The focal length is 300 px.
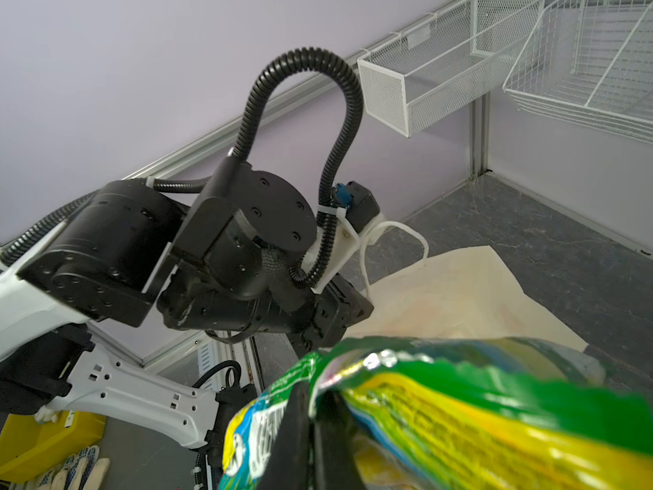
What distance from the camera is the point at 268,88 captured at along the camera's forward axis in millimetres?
146

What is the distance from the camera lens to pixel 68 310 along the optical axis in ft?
0.650

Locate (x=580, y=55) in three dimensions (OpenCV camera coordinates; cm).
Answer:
(41.8, -29.5, 50.5)

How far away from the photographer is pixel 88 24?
1.267 feet

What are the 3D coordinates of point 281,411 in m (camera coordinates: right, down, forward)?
(-0.012, 0.042, 0.082)

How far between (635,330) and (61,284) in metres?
0.707

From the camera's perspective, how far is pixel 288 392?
0.296 feet

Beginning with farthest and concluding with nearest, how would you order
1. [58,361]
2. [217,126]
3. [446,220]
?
1. [446,220]
2. [217,126]
3. [58,361]

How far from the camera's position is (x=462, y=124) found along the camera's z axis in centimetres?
75.2

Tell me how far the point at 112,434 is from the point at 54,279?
667mm

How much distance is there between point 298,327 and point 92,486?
62.6 centimetres

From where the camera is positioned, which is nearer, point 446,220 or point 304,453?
point 304,453

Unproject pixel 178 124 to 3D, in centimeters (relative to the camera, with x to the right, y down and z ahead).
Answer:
(-26.1, -20.0, 49.9)

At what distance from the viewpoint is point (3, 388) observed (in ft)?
0.925

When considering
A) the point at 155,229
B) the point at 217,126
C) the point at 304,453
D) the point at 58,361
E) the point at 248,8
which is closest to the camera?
the point at 304,453

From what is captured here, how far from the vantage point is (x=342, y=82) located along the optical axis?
15.3 cm

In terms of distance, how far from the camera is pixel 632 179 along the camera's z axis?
0.542 meters

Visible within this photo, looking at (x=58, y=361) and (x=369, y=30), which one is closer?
(x=58, y=361)

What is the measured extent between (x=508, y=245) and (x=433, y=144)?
0.280 meters

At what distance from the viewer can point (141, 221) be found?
0.640 ft

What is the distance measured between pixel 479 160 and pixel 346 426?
0.874m

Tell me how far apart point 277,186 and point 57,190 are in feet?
1.715

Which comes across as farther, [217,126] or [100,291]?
[217,126]
